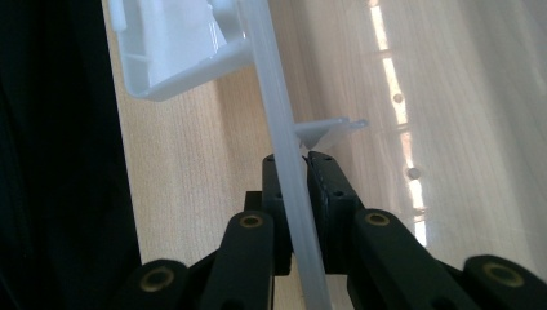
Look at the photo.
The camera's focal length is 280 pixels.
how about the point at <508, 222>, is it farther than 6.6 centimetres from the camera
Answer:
yes
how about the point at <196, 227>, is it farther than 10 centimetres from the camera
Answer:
yes
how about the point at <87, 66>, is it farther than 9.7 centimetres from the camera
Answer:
yes
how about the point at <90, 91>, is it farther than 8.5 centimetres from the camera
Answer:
yes
